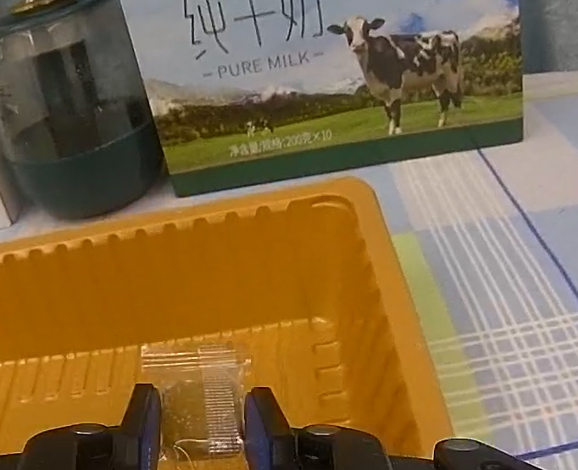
Is the camera closer to point 469,395 than to point 481,246?
yes
Is the camera closer to point 50,137 than to point 447,374?
no
Is the camera closer to point 320,342 than to point 21,73?
yes
Estimate depth: point 575,299. Report lengths in mm.
317 millimeters
How far from point 469,395 is point 50,137 in mm?
329 millimeters
Roughly how far is point 575,299 from point 481,246 in the actual scene in mm?
71 millimeters
From point 447,374, how far is point 21,73 in mm?
338 millimeters
